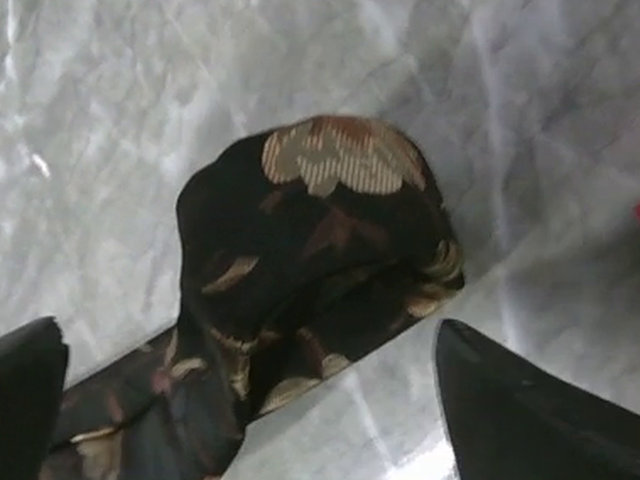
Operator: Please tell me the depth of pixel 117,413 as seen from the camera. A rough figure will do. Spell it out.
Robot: twenty-one centimetres
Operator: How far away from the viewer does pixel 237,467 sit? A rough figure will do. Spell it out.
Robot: twenty-one centimetres
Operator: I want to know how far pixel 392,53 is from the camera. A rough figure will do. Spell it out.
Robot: sixteen centimetres
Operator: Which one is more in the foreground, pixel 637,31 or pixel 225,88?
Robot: pixel 637,31
